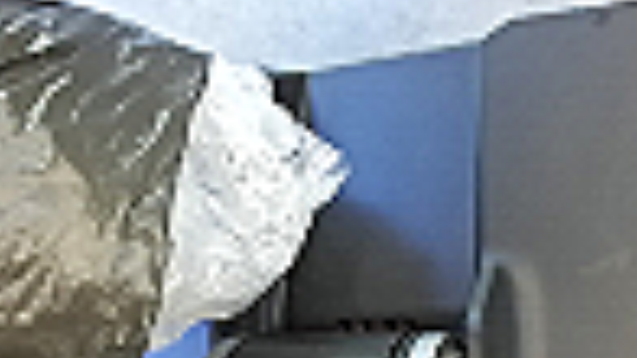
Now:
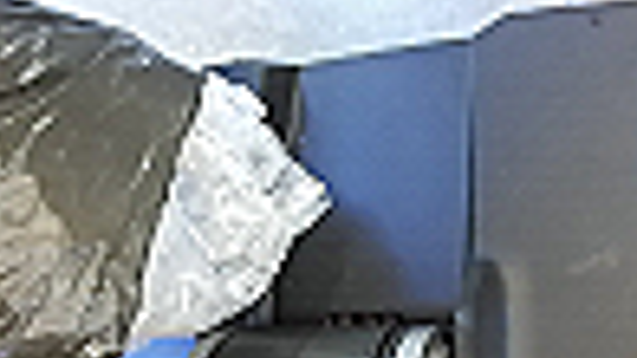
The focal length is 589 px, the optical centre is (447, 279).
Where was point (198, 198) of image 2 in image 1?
[215, 170]
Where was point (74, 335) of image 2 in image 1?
[99, 298]
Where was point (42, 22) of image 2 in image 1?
[47, 7]
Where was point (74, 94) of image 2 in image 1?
[84, 62]
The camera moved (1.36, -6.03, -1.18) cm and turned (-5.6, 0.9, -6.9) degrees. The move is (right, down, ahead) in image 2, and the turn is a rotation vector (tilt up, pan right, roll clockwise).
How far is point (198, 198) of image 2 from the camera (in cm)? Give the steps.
Match in image 1: (215, 170)
Lens distortion: small
With the camera's turn undone = (215, 170) rotated by (5.6, -0.9, 6.9) degrees = (217, 80)
Shift in y = 80 − 198 = -118 px
Pixels from centre = 80 − 279 = -199 px
Depth = (focal length × move down − pixels from centre × move ahead) / shift = (589 × (-6.03) − (-199) × (-1.18)) / (-118) = (-3551.67 − 234.82) / (-118) = -3786.49 / (-118) = 32.1 cm
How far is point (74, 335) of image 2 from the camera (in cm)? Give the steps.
Match in image 1: (99, 298)
Lens distortion: small
With the camera's turn undone = (99, 298) rotated by (5.6, -0.9, 6.9) degrees = (88, 197)
Shift in y = 197 − 335 = -138 px
Pixels from centre = 197 − 279 = -82 px
Depth = (focal length × move down − pixels from centre × move ahead) / shift = (589 × (-6.03) − (-82) × (-1.18)) / (-138) = (-3551.67 − 96.76) / (-138) = -3648.43 / (-138) = 26.4 cm
